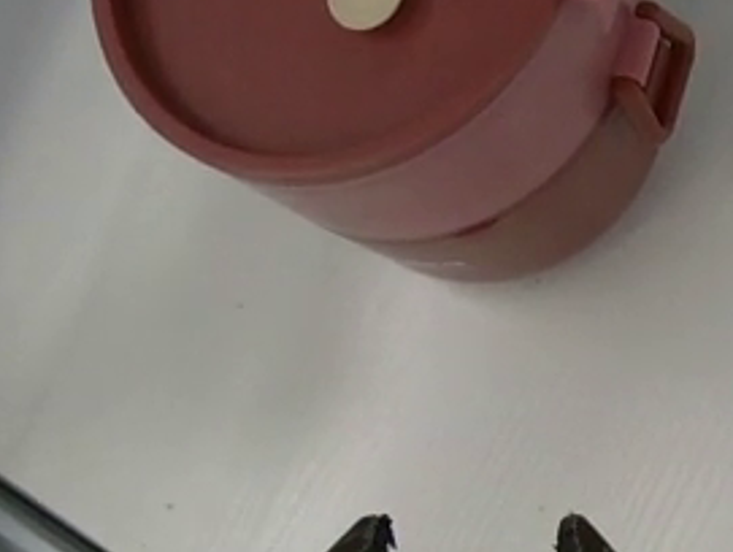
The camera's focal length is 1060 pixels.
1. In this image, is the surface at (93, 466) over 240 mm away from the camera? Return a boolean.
True
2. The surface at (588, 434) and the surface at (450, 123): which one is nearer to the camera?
The surface at (450, 123)
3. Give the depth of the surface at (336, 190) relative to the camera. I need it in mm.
285 mm
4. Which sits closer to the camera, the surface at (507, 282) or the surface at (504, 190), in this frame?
The surface at (504, 190)
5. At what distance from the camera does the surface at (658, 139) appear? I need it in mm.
337 mm
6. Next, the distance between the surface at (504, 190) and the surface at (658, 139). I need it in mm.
62 mm
